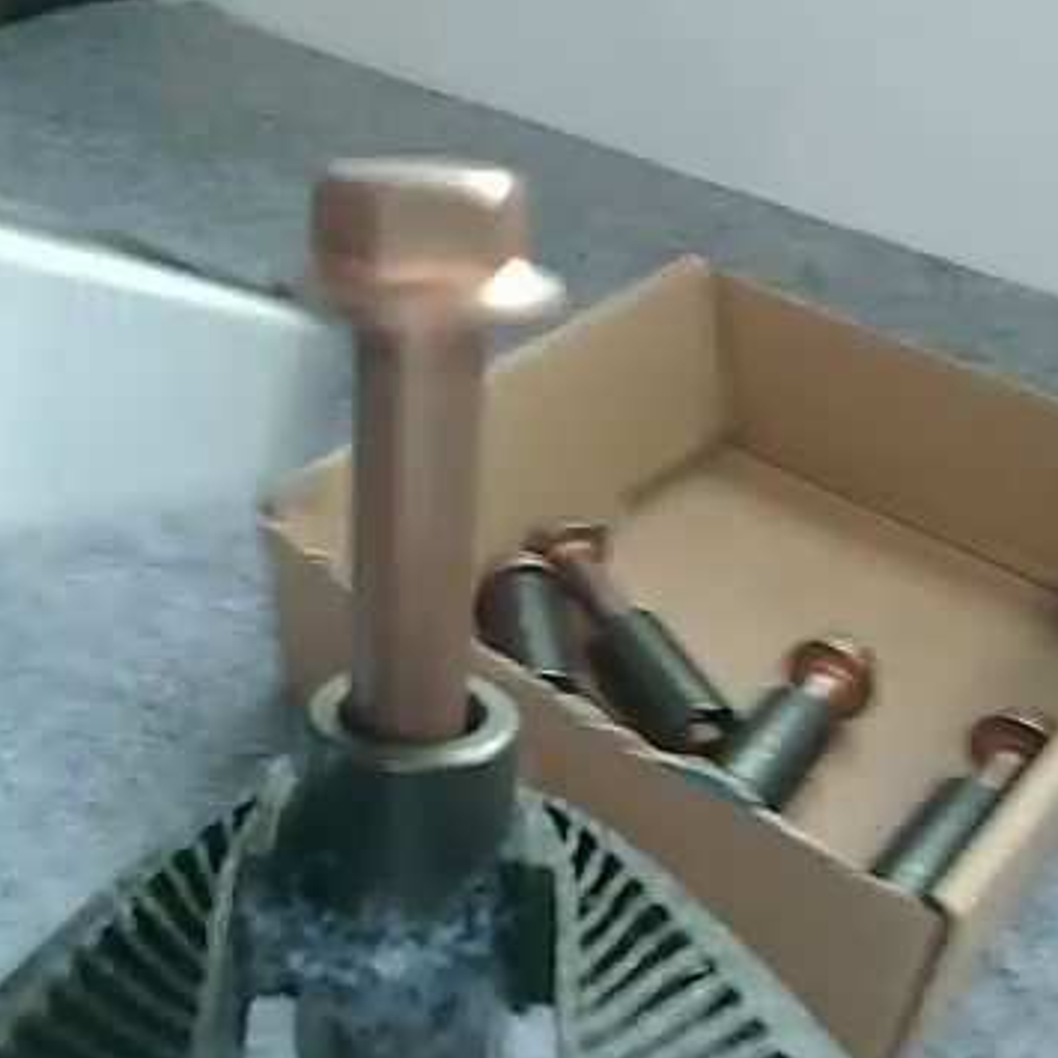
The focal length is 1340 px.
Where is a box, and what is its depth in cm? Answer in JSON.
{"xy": [800, 475], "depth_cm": 36.1}
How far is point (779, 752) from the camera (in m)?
0.263
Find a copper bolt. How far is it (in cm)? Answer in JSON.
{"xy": [418, 242], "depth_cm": 8.9}
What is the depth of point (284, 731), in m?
0.288
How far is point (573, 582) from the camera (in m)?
0.306
